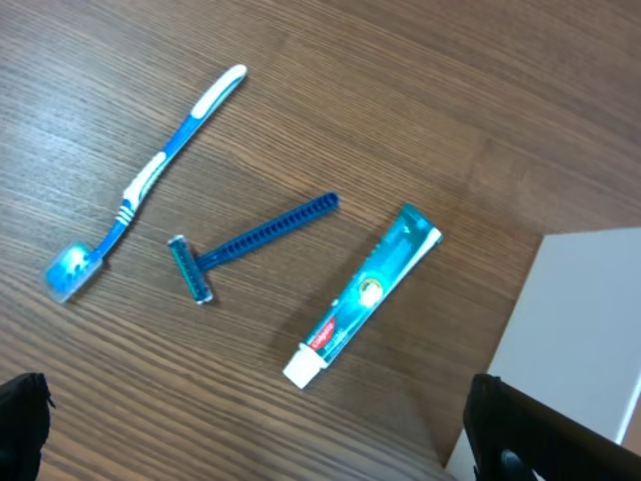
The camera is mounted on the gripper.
Operator: How far is the toothpaste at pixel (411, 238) from the end effector fingertips?
Robot: 23 cm
Operator: Would the hand remain short of the blue toothbrush at pixel (76, 262) following a 20 cm forward move along its axis? Write 1 for yes and 0 for no.
Robot: 0
Operator: Compared with the jaws, is the blue plastic razor at pixel (322, 205) on the left or the right?
Robot: right
Operator: Estimate the left/right move needed to align the gripper with the blue toothbrush at pixel (76, 262).
Robot: left by 11 cm
Operator: What's the depth of the blue plastic razor at pixel (322, 205) in this frame?
Robot: 28 cm
